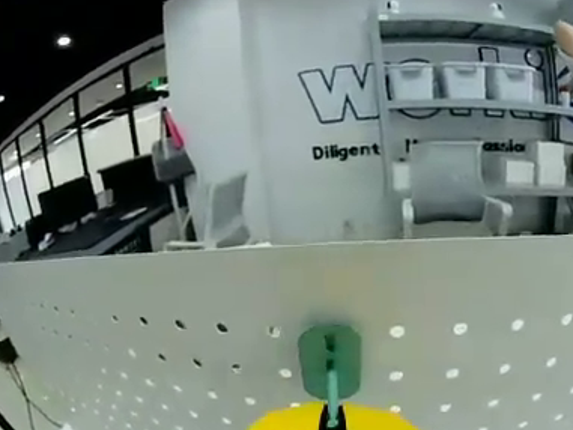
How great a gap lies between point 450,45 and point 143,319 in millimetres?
2632

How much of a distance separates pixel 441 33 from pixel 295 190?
1.70 metres

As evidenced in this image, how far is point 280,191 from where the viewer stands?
105.50 inches

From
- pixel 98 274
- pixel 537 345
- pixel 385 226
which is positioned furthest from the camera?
pixel 385 226

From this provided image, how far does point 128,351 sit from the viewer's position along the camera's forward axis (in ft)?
0.55

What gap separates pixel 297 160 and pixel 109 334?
8.095 feet

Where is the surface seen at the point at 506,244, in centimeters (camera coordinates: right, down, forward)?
(7.5, 0.8, 9.1)

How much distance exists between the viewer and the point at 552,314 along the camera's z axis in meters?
0.09

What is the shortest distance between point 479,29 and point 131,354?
7.827 ft

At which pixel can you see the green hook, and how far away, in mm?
(330, 360), 118 mm

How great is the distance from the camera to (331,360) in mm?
118

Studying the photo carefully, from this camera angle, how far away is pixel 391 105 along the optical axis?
1.76 m

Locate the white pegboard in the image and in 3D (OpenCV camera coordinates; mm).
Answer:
[494,366], at (89, 65, 105)

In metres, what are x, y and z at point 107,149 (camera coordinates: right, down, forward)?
(-2.349, -0.908, 3.630)

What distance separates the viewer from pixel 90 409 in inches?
9.51

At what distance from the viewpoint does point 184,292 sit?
0.447 feet

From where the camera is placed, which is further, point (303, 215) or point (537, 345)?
point (303, 215)

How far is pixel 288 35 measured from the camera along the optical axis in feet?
7.54

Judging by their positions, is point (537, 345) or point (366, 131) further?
point (366, 131)
